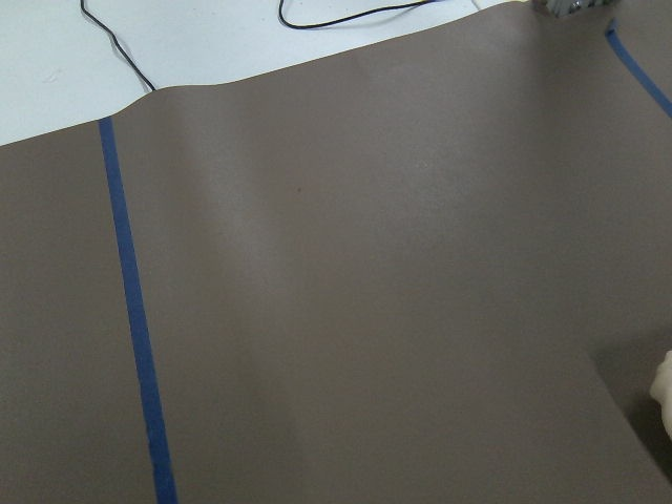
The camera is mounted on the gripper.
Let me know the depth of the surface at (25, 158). 35.6 centimeters
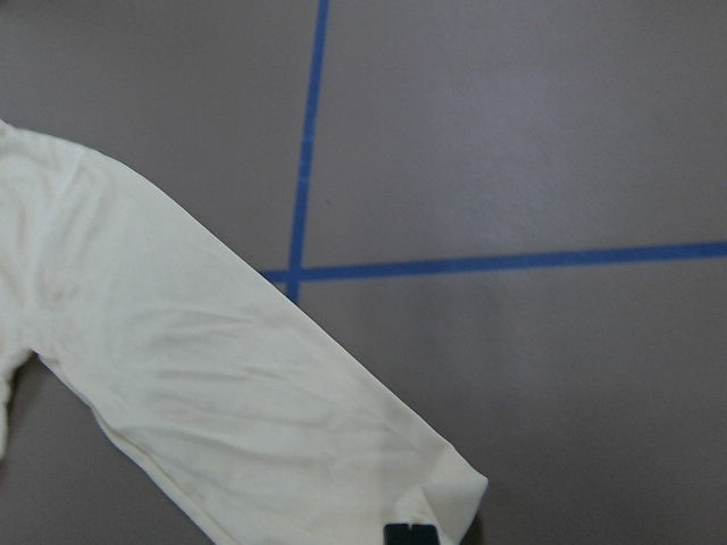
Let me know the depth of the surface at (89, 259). 40.8 centimeters
